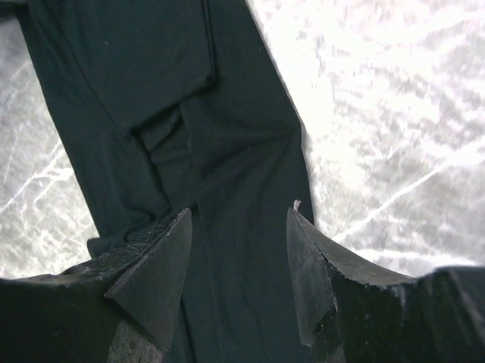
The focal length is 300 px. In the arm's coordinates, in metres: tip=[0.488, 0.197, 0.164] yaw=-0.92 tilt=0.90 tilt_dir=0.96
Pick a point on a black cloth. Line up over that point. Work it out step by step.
Black cloth: pixel (174, 115)
Spot straight below the gripper: (298, 194)
Error right in the image ~ -0.134 m
Error up in the image ~ 0.082 m
Image right, in the arm's axes = (cos(yaw), sin(yaw)) = (cos(-0.92), sin(-0.92)) = (0.606, -0.796)
Image up, in the arm's axes = (-sin(yaw), cos(yaw)) = (0.796, 0.606)
Move = error right * image right + error up * image up = -0.134 * (0.606, -0.796) + 0.082 * (0.796, 0.606) = (-0.016, 0.156) m
Goal = tip + move = (0.488, 0.197) + (-0.016, 0.156) = (0.472, 0.353) m
Length of the move = sqrt((-0.016)**2 + 0.156**2) = 0.157 m
Lined up before moving (within 0.02 m)? 0.157 >= 0.02, so no
